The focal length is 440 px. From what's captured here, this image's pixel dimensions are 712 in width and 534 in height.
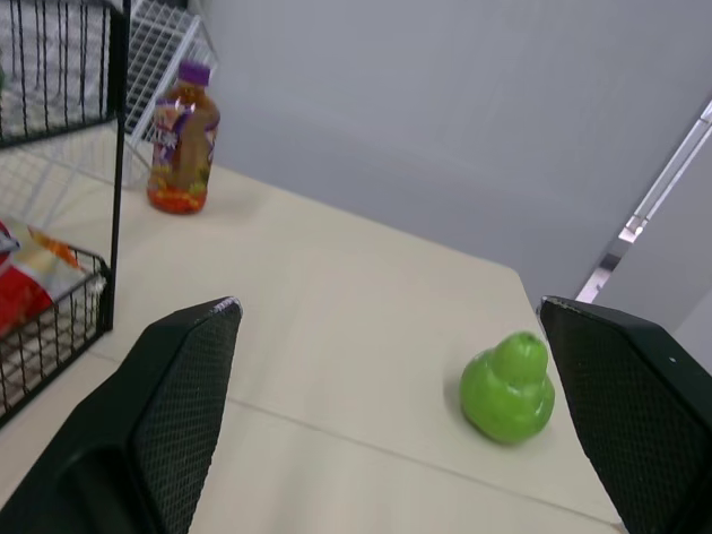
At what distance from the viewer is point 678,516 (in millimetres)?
61

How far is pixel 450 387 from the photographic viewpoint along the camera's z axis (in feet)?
1.205

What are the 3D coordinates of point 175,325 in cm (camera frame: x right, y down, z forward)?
(-3.1, 1.0, 7.5)

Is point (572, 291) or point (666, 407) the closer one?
point (666, 407)

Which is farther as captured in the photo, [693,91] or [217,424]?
[693,91]

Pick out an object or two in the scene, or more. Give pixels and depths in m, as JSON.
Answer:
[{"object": "purple-capped bottle", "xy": [181, 138], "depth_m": 0.433}, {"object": "green pear-shaped toy", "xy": [509, 388], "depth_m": 0.305}]

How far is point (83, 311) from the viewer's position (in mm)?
282

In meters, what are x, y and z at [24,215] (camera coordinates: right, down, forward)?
(-0.284, -0.044, 0.375)

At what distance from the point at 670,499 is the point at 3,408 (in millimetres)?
293

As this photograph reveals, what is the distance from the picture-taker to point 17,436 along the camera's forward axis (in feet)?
0.743

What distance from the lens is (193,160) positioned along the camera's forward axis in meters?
0.451

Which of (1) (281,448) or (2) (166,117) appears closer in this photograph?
(1) (281,448)

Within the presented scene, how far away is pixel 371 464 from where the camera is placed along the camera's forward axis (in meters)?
0.278

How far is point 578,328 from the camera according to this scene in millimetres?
87

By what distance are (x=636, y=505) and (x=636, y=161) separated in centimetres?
84.3

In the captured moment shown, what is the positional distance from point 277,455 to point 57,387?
0.135 metres

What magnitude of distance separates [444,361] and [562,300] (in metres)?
0.313

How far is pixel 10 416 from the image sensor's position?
0.761ft
